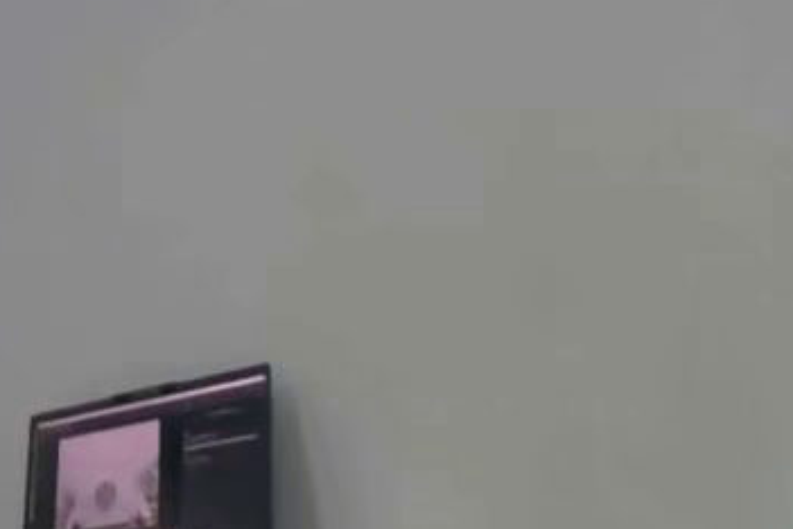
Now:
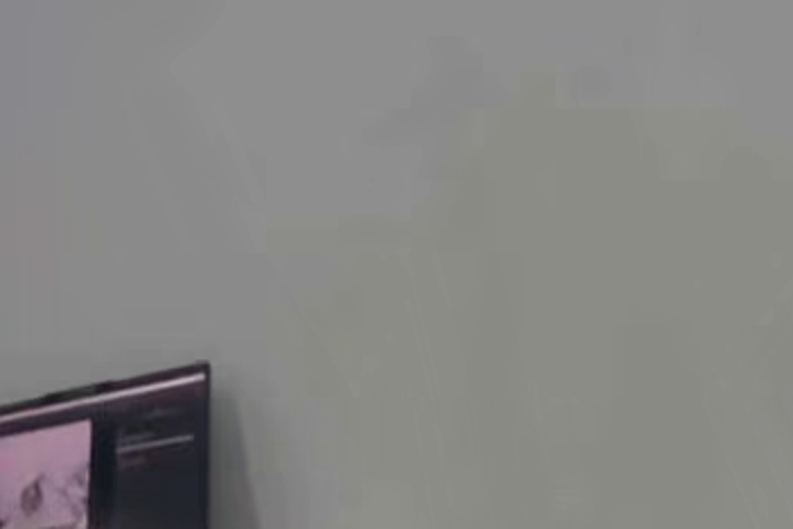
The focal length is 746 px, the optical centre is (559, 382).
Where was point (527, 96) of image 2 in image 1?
[577, 97]
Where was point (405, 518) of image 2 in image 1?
[460, 516]
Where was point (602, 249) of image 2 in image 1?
[653, 250]
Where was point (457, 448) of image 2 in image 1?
[511, 448]
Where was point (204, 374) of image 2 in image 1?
[264, 375]
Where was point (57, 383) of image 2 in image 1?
[127, 385]
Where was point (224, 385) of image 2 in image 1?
[285, 385]
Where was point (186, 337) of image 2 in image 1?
[243, 341]
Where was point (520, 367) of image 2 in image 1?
[573, 368]
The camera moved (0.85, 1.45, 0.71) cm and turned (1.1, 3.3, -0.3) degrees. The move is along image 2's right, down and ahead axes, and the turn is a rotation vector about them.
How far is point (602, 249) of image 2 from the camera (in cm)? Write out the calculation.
In image 1: (653, 250)
Lens distortion: small
Without the rotation = (653, 250) rotated by (-1.1, -3.3, 0.3) degrees = (610, 266)
Shift in y = 266 - 249 = 17 px
Pixels from centre = 266 - 382 = -116 px
Depth = (focal length × move down - pixels from centre × move ahead) / shift = (746 × 1.45 - (-116) × 0.71) / 17 = (1081.7 - (-82.36)) / 17 = 1164.06 / 17 = 68.5 cm
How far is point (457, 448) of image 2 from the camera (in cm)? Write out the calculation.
In image 1: (511, 448)
Lens distortion: small
Without the rotation = (511, 448) rotated by (-1.1, -3.3, 0.3) degrees = (467, 462)
Shift in y = 462 - 448 = 14 px
Pixels from centre = 462 - 382 = 80 px
Depth = (focal length × move down - pixels from centre × move ahead) / shift = (746 × 1.45 - 80 × 0.71) / 14 = (1081.7 - 56.8) / 14 = 1024.9 / 14 = 73.2 cm
